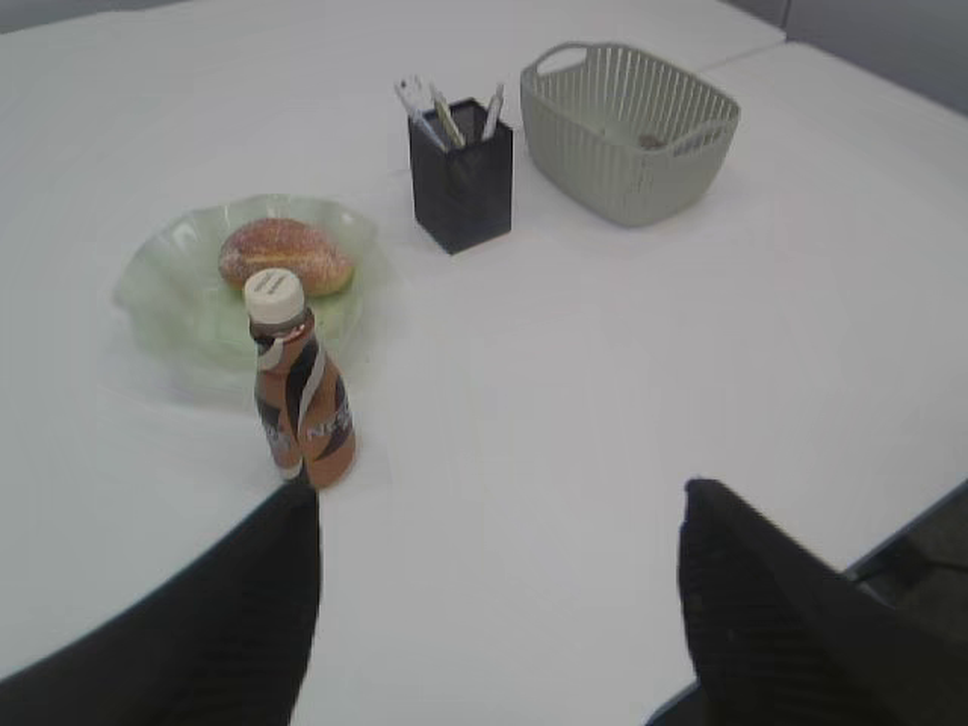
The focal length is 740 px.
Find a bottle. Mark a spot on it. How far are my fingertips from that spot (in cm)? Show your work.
Where the fingertips would meet: at (498, 534), depth ~ 12.0 cm
Bottle: at (303, 397), depth ~ 46.0 cm
Forward = object depth - fingertip depth = 46.0 - 12.0 = 34.0 cm
Right of the fingertips ~ -11.4 cm
Down from the fingertips ~ 0.5 cm
Total distance = sqrt(forward**2 + right**2 + down**2) = sqrt(34.0**2 + (-11.4)**2 + 0.5**2) = 35.9 cm
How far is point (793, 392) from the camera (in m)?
0.584
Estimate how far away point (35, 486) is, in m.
0.525
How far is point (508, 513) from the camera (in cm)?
50.6
